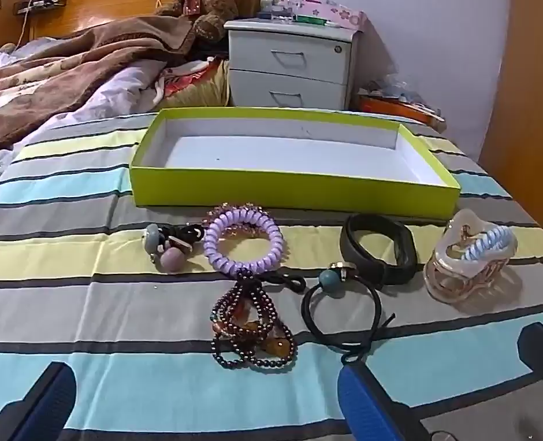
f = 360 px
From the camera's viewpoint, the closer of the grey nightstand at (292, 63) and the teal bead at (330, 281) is the teal bead.
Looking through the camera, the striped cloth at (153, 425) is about 13.2 centimeters away.
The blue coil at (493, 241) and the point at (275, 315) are 15.0 centimeters apart.
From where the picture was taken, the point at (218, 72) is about 110.9 centimeters away.
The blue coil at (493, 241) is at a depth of 19.9 centimeters.
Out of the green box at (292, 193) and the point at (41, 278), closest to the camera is the point at (41, 278).
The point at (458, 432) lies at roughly 14.0 centimeters from the camera.
